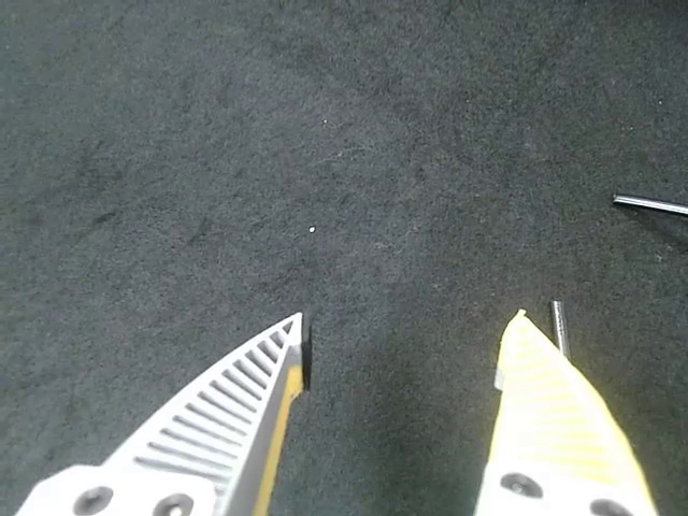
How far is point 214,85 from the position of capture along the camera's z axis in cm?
21.1

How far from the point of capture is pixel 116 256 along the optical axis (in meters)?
0.183

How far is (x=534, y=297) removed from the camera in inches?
7.29

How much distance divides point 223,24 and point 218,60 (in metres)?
0.021

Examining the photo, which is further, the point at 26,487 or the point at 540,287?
the point at 540,287

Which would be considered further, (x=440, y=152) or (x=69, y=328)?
(x=440, y=152)

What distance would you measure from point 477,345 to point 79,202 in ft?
0.525

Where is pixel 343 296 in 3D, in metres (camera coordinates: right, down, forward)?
(0.004, 0.017, 0.182)

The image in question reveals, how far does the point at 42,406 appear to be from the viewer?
0.165m

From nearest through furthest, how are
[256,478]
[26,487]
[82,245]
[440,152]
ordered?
[256,478] < [26,487] < [82,245] < [440,152]

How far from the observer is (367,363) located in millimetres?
174

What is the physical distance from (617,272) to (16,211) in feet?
0.762

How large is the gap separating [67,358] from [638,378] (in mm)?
202

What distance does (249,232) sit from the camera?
0.620 feet

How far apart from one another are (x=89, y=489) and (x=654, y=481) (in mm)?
177

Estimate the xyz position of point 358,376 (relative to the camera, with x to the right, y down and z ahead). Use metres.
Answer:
(0.009, 0.044, 0.172)

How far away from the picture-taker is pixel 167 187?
0.194 metres

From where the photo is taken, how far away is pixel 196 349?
173mm

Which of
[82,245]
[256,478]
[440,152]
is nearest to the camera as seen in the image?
[256,478]

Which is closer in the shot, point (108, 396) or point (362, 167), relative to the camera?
point (108, 396)

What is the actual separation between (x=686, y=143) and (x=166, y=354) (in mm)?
231

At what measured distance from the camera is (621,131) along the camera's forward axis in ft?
0.696

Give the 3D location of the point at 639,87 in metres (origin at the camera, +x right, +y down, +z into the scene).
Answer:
(0.138, -0.074, 0.221)
